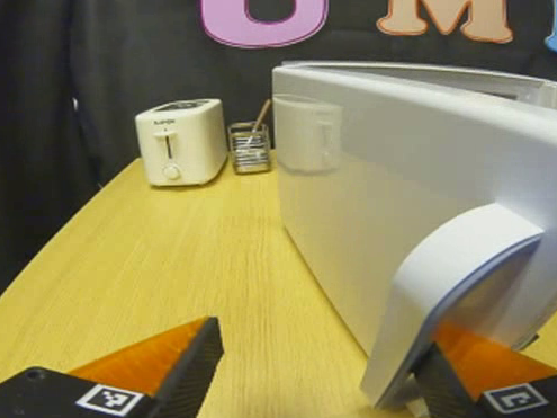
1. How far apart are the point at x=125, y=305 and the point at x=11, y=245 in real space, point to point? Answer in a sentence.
As the crow flies, the point at x=125, y=305 to the point at x=11, y=245 is 47.4 cm.
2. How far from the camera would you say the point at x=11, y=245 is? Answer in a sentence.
The z-distance from the camera to the point at x=11, y=245 is 58.5 cm.
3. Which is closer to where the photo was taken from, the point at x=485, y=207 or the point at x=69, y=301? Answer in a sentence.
Measured from the camera, the closer of the point at x=485, y=207 and the point at x=69, y=301 is the point at x=485, y=207.
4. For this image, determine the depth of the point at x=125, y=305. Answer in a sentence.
The depth of the point at x=125, y=305 is 32.5 cm.
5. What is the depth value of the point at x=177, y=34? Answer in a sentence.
The point at x=177, y=34 is at a depth of 68.7 cm.
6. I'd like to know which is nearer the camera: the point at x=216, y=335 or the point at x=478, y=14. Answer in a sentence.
Of the point at x=216, y=335 and the point at x=478, y=14, the one in front from the camera's view is the point at x=216, y=335.
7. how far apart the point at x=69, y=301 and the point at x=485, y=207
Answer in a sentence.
The point at x=69, y=301 and the point at x=485, y=207 sit about 38.6 cm from each other.
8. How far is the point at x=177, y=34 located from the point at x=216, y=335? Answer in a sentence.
The distance from the point at x=177, y=34 to the point at x=216, y=335 is 76.2 cm.
